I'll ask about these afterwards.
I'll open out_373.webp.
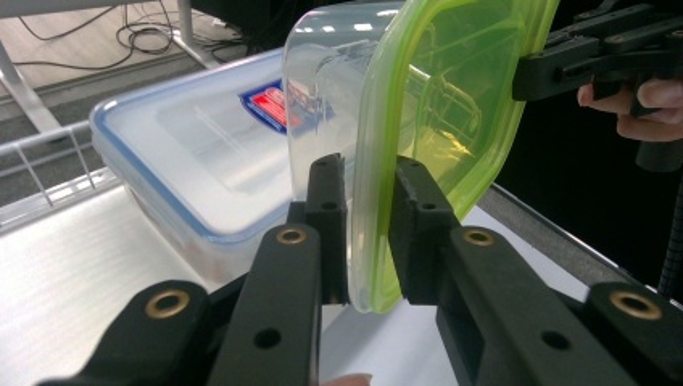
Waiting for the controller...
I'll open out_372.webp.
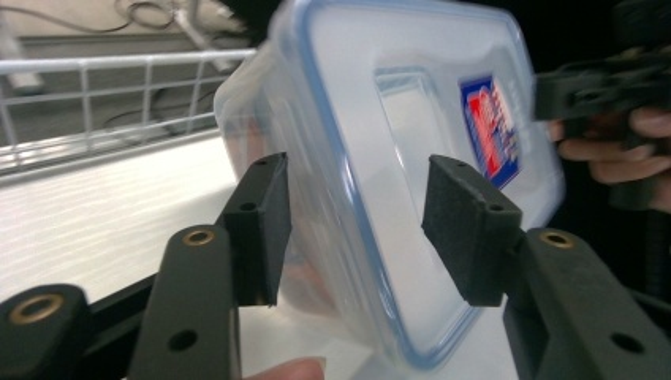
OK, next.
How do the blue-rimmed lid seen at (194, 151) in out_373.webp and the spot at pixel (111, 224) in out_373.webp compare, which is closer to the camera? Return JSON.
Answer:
{"estimate": "blue-rimmed lid seen at (194, 151) in out_373.webp"}
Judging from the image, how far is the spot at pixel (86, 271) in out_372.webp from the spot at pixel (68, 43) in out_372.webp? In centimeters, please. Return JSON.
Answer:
{"estimate_cm": 165.6}
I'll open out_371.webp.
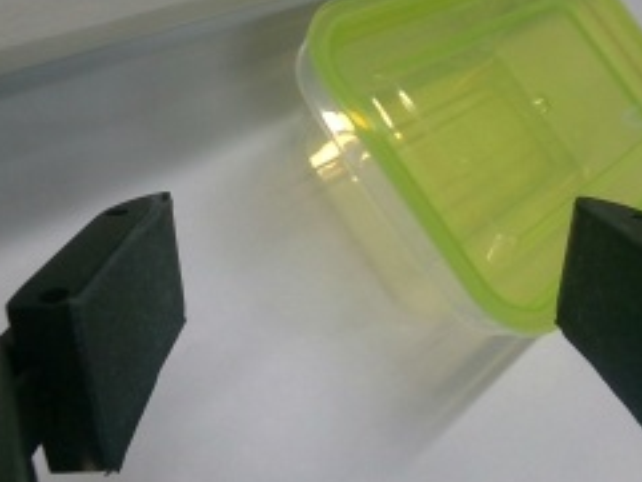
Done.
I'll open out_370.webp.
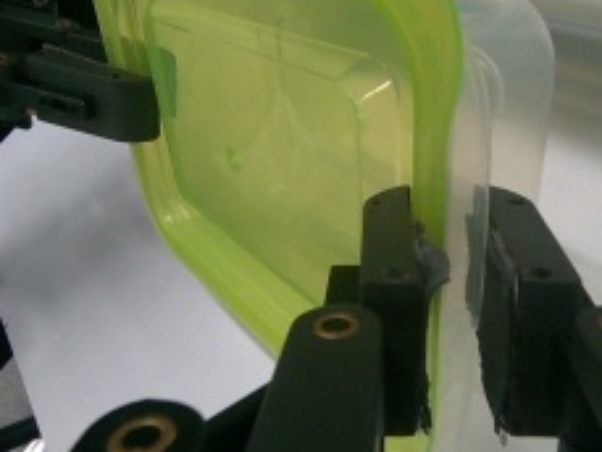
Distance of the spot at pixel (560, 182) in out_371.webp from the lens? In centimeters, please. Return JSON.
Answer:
{"estimate_cm": 23.9}
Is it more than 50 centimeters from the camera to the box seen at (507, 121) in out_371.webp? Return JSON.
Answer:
{"estimate": false}
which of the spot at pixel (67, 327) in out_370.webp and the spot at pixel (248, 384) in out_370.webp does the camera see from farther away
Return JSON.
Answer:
{"estimate": "spot at pixel (67, 327) in out_370.webp"}
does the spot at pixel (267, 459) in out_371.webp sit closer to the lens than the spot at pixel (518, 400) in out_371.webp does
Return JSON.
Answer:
{"estimate": true}
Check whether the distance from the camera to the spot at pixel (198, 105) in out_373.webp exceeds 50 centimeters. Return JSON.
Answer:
{"estimate": false}
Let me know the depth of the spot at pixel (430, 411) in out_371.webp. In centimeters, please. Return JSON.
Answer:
{"estimate_cm": 18.4}
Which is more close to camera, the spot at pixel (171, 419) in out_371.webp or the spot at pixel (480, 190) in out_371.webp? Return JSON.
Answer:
{"estimate": "spot at pixel (171, 419) in out_371.webp"}
